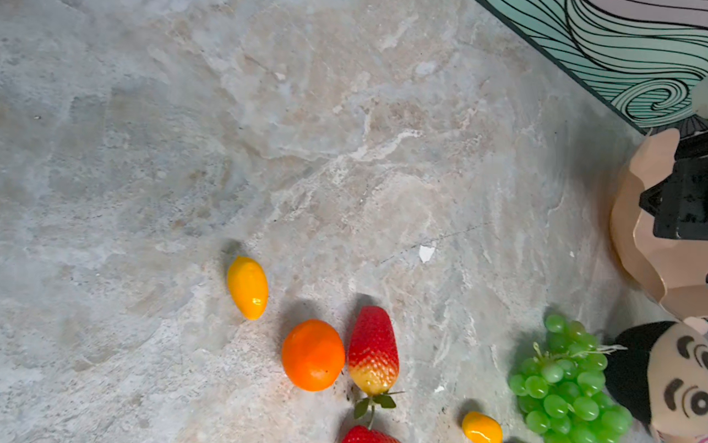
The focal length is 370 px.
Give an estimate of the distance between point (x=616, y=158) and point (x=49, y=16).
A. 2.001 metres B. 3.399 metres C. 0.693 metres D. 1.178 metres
C
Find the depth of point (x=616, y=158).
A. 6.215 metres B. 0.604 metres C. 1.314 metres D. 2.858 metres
B
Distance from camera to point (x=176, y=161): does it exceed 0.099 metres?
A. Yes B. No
A
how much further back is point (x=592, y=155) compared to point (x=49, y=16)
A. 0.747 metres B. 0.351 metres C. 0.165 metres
B
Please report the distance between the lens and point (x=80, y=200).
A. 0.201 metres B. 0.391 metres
A
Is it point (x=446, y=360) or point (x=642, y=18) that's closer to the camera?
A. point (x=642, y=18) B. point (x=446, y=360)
B
